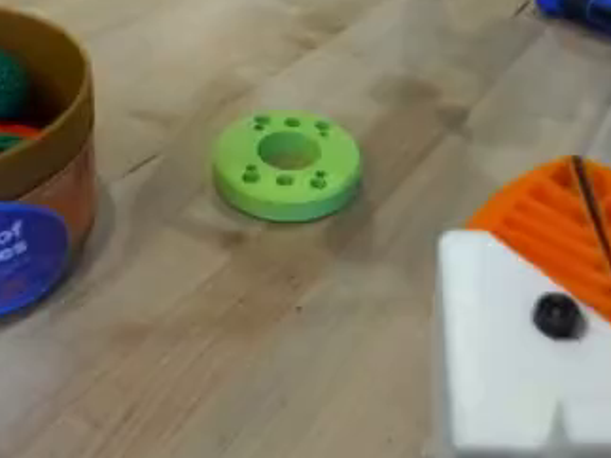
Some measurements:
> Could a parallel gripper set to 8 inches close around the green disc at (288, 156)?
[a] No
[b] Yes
[b]
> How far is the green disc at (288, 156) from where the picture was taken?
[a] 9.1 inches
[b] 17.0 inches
[b]
